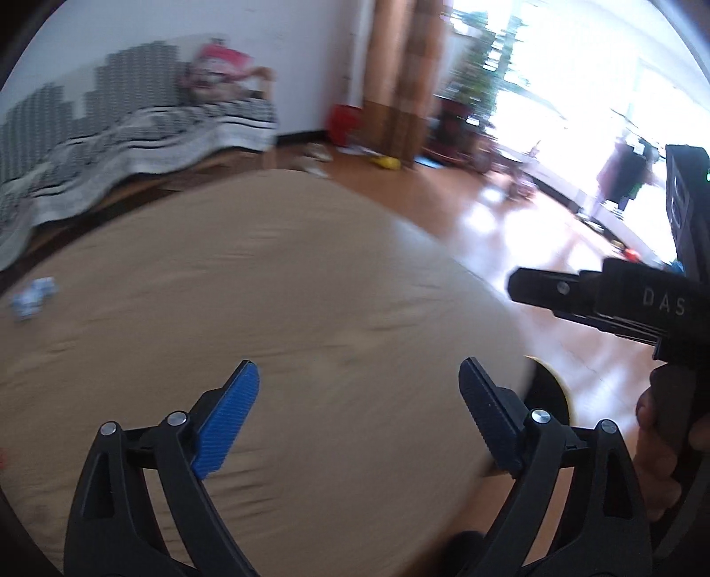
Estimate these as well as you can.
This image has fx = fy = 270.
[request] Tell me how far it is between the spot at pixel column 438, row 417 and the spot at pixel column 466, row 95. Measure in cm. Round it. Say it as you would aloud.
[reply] two hundred forty-three centimetres
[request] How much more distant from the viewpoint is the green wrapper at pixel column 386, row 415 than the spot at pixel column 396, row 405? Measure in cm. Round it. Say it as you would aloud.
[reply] green wrapper not found
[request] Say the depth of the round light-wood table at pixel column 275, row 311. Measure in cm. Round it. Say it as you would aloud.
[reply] twenty-three centimetres
